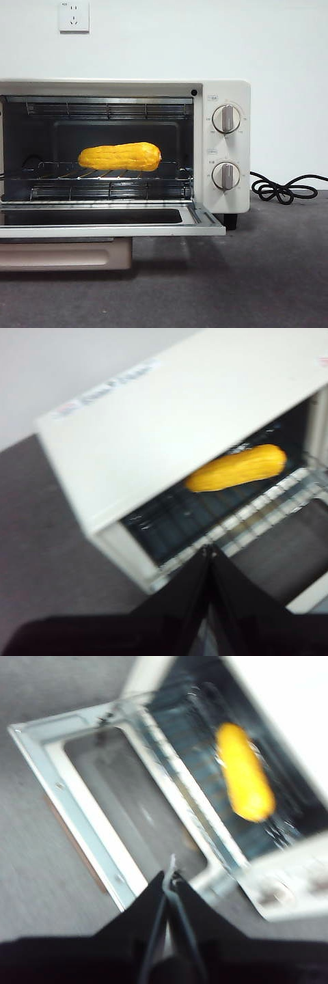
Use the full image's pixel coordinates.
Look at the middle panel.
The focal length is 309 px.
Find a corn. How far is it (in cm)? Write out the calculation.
Pixel: (237, 466)
Opposite edges: (185, 480), (285, 456)
Span in pixels = √((285 - 185)² + (480 - 456)²) = 103 px
Real span ≈ 13.2 cm
Depth = focal length · real span / span in pixels = 309 · 13.2 / 103 = 39.6 cm
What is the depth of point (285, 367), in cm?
35.4
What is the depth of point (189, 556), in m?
0.411
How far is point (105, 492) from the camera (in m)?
0.299
